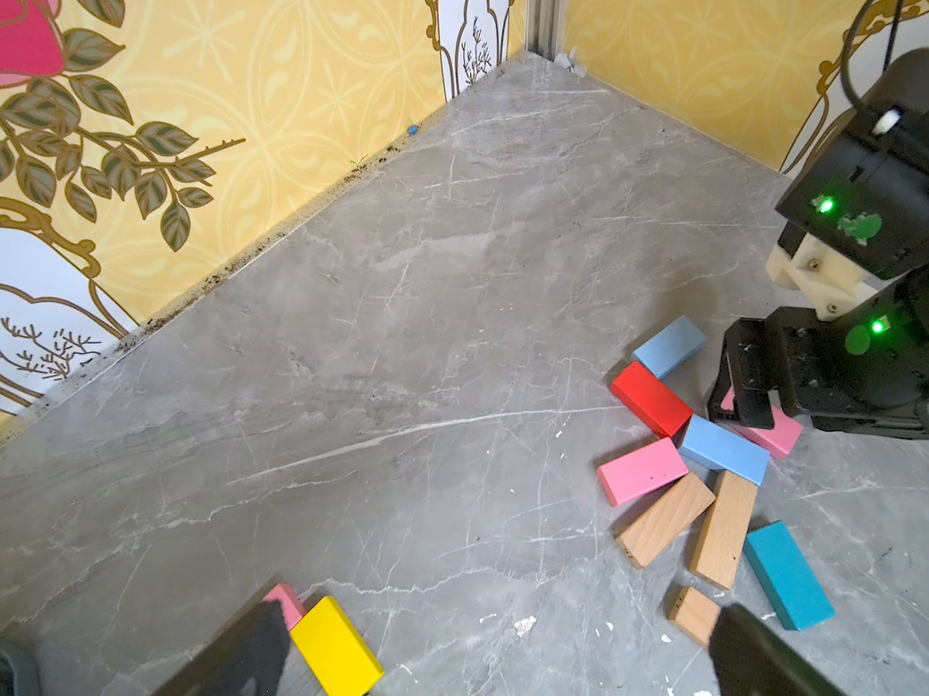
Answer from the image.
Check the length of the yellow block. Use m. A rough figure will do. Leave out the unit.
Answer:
0.06
